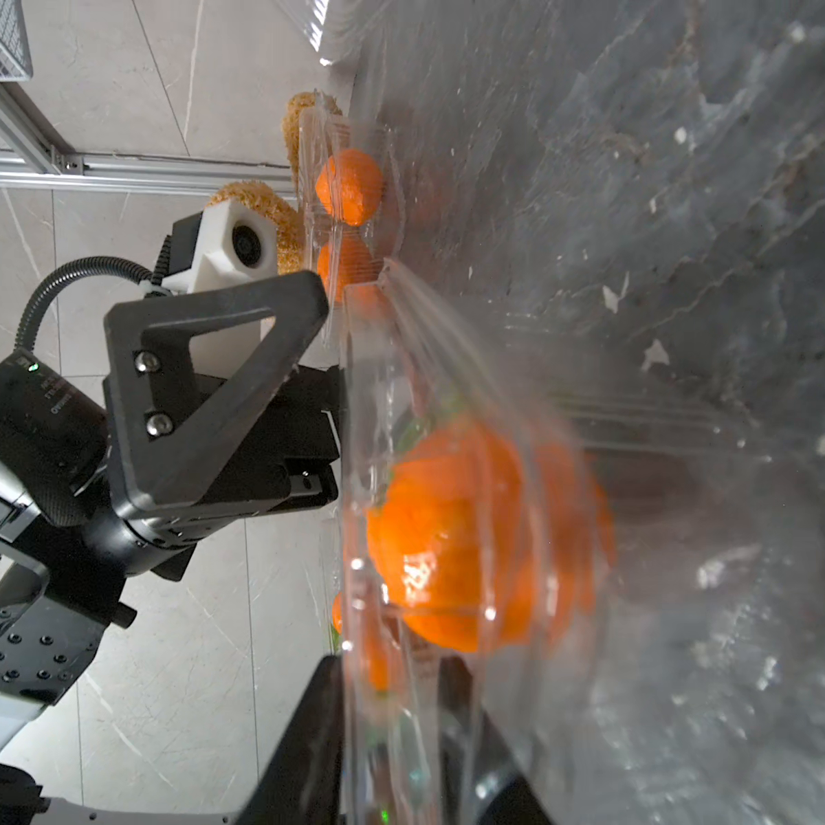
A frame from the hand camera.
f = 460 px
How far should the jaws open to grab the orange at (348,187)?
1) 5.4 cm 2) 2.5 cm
1)
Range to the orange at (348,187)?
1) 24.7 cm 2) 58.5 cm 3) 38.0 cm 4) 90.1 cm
3)
